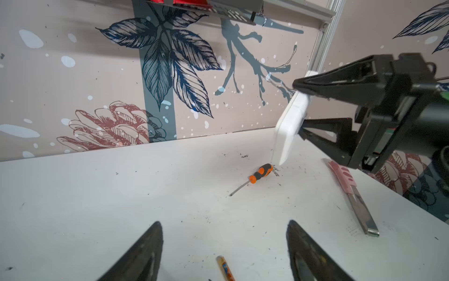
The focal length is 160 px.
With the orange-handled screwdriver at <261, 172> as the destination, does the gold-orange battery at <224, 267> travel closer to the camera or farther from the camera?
farther
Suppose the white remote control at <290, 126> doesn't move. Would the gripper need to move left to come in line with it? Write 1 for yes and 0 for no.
0
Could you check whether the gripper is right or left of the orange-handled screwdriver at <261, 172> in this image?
left
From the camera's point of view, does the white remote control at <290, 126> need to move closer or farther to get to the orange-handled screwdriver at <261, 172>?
farther
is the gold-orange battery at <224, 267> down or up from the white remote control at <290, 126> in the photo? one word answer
down
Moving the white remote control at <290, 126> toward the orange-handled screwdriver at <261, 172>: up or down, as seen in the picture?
down
